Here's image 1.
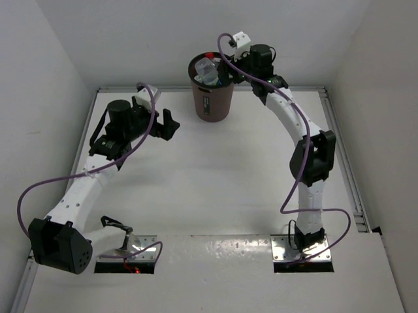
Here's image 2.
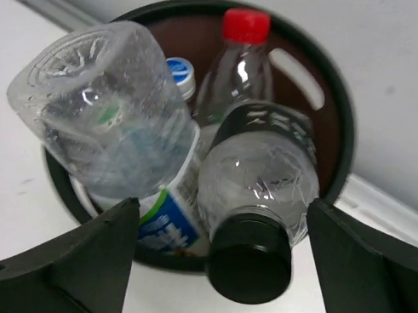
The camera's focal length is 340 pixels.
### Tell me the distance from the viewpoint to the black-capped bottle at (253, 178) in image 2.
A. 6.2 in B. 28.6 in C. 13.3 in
A

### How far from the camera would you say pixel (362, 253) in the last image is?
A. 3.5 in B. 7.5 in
A

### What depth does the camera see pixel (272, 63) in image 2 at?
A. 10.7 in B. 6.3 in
A

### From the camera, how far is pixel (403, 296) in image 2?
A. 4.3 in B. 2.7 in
B

